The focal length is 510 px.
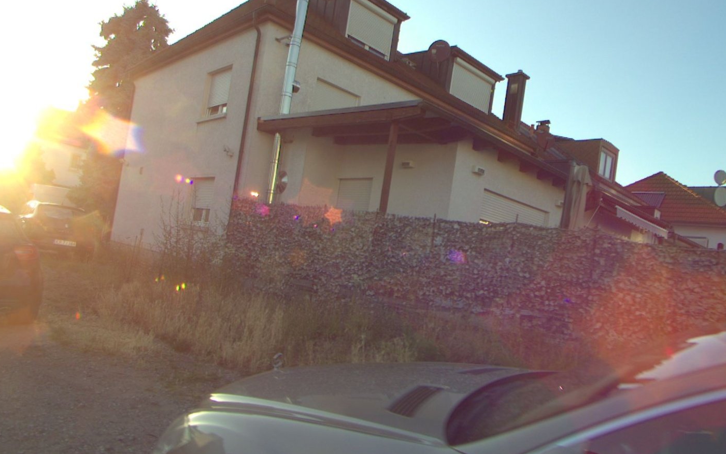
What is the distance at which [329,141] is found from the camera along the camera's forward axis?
11.0 m

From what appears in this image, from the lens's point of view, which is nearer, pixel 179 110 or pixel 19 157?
pixel 179 110

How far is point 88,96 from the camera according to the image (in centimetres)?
2100

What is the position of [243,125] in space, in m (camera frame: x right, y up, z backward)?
(-2.68, 2.17, -11.52)

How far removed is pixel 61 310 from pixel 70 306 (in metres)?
0.41

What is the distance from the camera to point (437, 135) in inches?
348

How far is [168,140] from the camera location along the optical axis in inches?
576

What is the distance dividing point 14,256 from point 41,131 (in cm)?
3408

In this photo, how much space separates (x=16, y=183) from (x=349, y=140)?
27765 mm

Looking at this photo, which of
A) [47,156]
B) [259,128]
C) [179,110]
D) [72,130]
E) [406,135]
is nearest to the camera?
[406,135]

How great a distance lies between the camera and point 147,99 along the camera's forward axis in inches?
646

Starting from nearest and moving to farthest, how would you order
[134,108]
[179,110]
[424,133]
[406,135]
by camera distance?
[424,133] < [406,135] < [179,110] < [134,108]

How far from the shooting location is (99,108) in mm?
20675

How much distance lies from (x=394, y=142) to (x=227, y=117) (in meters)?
5.55

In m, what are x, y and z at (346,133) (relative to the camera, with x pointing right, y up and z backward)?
(-0.33, 1.71, -9.87)

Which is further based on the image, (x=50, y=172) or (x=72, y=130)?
(x=72, y=130)

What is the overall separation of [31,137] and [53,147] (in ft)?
4.21

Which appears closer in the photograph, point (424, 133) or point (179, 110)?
point (424, 133)

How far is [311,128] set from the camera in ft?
32.6

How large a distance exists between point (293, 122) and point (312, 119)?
638 mm

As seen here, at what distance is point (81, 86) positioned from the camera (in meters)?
20.3

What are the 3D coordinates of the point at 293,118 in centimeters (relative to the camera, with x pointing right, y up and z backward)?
(-139, 205, -1023)

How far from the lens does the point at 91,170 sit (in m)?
19.8
